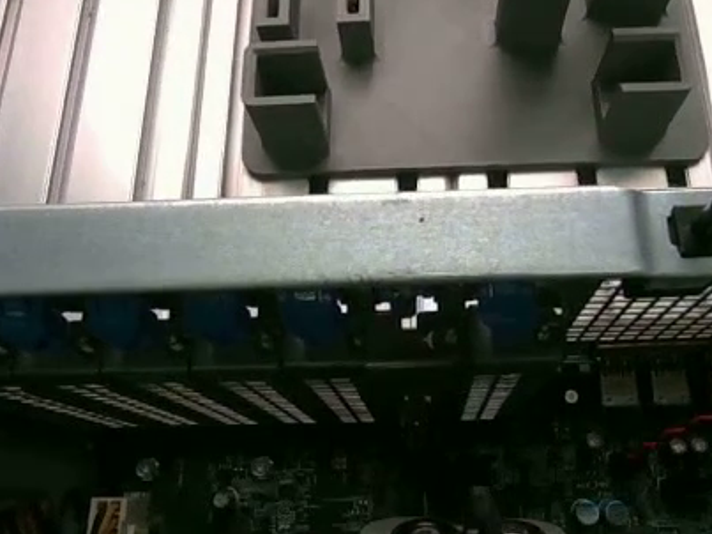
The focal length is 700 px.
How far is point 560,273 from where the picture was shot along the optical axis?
4.44 inches

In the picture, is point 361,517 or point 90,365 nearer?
point 90,365

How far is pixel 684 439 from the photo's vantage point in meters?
0.234

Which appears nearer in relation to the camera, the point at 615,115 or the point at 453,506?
the point at 453,506

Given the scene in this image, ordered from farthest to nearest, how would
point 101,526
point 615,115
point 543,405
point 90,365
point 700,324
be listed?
point 615,115 > point 543,405 > point 101,526 > point 700,324 > point 90,365

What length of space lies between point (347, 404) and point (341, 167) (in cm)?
13.6

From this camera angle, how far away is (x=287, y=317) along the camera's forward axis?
14.7 centimetres

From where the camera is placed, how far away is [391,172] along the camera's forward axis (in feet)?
1.020

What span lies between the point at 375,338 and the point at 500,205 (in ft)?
0.163

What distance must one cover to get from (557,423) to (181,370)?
0.146 metres

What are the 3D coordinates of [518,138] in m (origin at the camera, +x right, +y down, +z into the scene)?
(0.073, -0.058, 0.307)

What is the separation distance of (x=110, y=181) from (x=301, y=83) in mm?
99

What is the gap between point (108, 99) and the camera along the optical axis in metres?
0.340

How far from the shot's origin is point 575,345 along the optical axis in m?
0.223

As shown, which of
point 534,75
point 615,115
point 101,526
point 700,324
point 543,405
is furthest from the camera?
point 534,75

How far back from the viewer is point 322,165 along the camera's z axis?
31.3 centimetres

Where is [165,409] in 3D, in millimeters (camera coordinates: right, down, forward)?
(-56, 42, 213)

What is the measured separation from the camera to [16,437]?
8.28 inches

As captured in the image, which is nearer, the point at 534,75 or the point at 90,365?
the point at 90,365

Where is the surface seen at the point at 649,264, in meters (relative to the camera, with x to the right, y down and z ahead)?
(0.049, 0.000, 0.112)

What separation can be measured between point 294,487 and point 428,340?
4.82 inches

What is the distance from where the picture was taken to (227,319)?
5.79 inches

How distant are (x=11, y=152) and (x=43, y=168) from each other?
0.019 m
